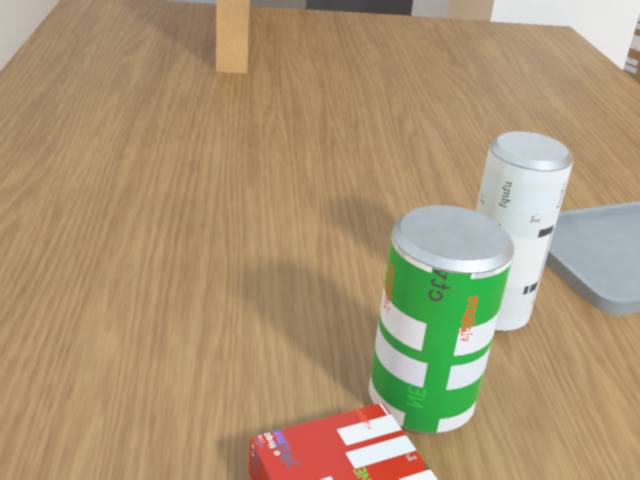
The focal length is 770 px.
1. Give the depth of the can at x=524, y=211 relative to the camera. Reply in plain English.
19.1 in, roughly.
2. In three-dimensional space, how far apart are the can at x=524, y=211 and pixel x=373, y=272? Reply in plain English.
5.8 in or so.
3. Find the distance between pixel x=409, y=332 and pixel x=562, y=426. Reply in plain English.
Roughly 5.0 in in a straight line.
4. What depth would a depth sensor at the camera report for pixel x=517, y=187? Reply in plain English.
Approximately 18.9 in.
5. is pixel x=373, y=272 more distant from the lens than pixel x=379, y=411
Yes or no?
yes
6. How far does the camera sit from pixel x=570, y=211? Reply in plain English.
That's 26.8 in.
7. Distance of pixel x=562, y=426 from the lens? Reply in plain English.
Maybe 18.4 in.
